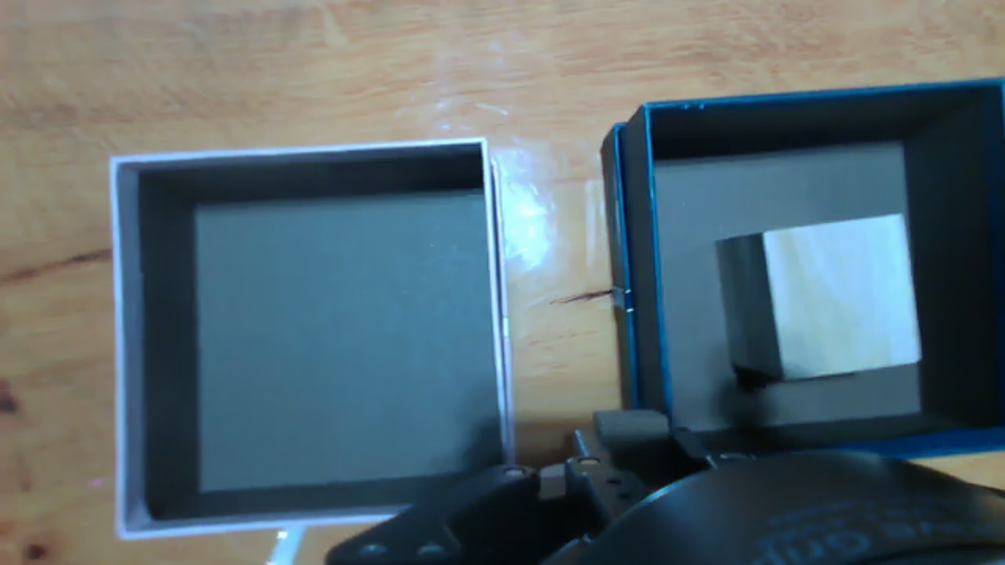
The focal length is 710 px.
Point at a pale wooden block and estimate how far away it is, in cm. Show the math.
Location: (833, 267)
Opposite edges: (727, 311), (912, 288)
Size in pixels = √((912 - 727)² + (311 - 288)²) = 186 px
True size ≈ 7.7 cm
Depth = focal length · true size / size in pixels = 710 · 7.7 / 186 = 29.4 cm
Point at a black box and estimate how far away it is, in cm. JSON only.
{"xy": [730, 167], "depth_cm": 35.1}
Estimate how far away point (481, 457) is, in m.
0.342
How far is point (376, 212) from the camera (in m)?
0.346
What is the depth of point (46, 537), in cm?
33.9
